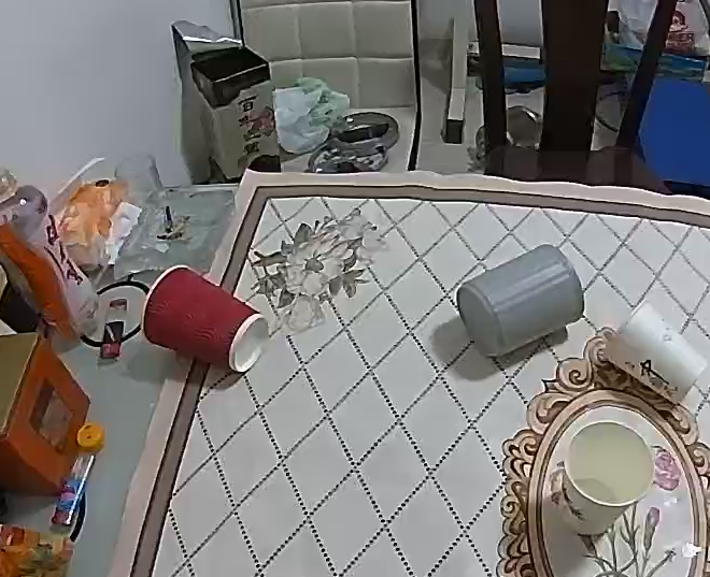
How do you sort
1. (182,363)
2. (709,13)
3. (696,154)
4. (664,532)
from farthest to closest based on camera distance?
(709,13) > (696,154) > (182,363) > (664,532)

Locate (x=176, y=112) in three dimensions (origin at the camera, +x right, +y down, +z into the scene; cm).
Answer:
(-34.3, -35.4, 123.4)

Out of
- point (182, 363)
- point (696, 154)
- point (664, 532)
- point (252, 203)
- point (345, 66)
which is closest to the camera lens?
point (664, 532)

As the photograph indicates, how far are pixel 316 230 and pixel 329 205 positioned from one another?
0.047 meters

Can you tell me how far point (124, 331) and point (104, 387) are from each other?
73 mm

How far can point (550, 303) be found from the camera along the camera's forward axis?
23.85 inches

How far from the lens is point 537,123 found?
2.092m

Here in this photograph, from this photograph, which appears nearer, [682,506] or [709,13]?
[682,506]

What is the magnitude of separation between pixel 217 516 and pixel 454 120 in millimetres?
1877

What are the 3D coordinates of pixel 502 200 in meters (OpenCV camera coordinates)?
(0.181, -0.113, 0.807)

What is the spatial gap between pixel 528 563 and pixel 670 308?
339 mm

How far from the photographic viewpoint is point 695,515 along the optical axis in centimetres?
50.8

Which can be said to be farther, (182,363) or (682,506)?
(182,363)

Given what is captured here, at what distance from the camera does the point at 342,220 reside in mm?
805

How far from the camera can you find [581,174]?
1.379 m

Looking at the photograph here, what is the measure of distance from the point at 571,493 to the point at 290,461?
0.838ft

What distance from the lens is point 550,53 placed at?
127.8 cm

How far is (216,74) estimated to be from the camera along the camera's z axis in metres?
1.186

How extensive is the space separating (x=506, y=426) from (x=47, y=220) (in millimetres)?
494

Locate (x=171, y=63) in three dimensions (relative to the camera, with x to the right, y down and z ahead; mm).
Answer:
(-345, -440, 1184)

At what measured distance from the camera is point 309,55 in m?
1.490

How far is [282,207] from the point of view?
83.3 centimetres

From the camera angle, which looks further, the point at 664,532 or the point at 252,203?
the point at 252,203
